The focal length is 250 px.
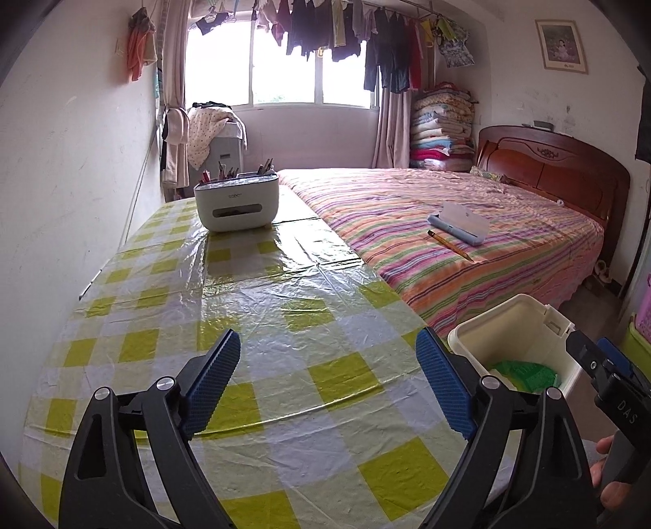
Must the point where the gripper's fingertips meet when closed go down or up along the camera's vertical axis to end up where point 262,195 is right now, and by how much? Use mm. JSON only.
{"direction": "up", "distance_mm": 193}

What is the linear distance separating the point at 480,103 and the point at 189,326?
3178 mm

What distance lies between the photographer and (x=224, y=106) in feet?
5.784

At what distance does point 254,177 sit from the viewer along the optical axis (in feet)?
1.867

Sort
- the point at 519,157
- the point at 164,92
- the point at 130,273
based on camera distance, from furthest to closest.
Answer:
the point at 519,157 → the point at 164,92 → the point at 130,273

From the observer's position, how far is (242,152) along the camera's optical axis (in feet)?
6.541

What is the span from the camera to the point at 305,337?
0.903 ft

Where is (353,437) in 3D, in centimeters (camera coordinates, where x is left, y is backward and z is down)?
(-2.1, -16.8, 13.7)

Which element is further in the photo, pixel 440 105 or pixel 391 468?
pixel 440 105

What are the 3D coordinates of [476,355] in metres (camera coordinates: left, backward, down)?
(-0.218, -0.303, 0.129)

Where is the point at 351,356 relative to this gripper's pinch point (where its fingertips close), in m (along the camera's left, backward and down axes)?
(-0.026, -0.119, 0.058)

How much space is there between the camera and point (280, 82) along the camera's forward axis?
2.179m

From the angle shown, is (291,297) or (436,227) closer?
(291,297)

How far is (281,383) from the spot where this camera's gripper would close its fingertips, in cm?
12.3

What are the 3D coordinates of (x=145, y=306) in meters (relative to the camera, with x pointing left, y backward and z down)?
(0.279, -0.308, 0.060)

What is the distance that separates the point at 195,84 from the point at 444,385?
2996 mm

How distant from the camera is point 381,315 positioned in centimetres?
30.8

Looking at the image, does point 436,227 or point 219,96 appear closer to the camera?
point 436,227

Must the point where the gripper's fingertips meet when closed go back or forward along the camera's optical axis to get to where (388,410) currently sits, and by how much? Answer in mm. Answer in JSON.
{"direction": "forward", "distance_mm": 59}

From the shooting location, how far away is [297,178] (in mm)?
1239

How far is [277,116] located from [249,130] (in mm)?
336

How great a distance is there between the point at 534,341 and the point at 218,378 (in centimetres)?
45.5

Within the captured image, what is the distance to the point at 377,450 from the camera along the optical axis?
6.13 inches

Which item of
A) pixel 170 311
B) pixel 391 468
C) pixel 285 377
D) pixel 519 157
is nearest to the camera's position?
pixel 391 468

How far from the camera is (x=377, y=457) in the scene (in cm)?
15.0

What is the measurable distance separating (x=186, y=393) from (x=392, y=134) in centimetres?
311.6

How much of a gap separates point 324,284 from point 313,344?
0.399ft
